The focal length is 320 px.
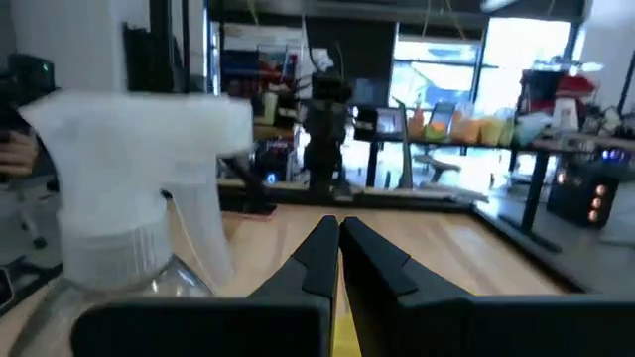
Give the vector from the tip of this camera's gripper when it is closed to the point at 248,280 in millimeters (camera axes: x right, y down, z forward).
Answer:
(-106, 123, 344)

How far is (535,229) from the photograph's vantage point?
9.500 ft

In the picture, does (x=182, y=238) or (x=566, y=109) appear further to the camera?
(x=566, y=109)

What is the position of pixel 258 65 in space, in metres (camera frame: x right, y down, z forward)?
(-0.656, -1.282, 3.644)

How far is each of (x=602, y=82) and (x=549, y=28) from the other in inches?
33.75

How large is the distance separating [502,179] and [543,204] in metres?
0.511

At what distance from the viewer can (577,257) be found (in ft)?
7.885

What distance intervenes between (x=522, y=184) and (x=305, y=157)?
12.753 ft

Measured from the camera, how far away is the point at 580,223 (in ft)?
9.966

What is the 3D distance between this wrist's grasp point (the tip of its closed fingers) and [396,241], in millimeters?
525

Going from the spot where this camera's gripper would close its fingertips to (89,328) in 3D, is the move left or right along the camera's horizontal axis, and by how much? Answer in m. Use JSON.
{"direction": "left", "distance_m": 0.036}

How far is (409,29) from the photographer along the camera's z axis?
12.622 feet

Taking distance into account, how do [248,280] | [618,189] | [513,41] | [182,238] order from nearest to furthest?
[248,280] < [182,238] < [618,189] < [513,41]

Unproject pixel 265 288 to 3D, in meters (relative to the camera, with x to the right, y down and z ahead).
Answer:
(-0.010, 0.020, 0.061)

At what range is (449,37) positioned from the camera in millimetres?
3834

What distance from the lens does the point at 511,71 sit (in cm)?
381.0

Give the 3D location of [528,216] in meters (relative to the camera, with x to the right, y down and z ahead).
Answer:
(1.898, 0.335, 2.870)

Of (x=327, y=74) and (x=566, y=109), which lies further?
(x=566, y=109)

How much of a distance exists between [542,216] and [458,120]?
5.431 ft

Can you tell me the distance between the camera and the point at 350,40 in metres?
3.591

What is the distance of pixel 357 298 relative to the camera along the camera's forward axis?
0.083 metres

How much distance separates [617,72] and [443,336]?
183.63 inches

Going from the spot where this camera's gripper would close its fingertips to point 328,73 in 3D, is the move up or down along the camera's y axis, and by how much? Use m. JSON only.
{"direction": "up", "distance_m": 0.221}

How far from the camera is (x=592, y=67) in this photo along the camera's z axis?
350.4 cm

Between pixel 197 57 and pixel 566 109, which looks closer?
pixel 566 109

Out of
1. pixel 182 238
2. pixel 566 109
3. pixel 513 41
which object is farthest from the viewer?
pixel 513 41

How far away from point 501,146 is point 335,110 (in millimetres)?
2300
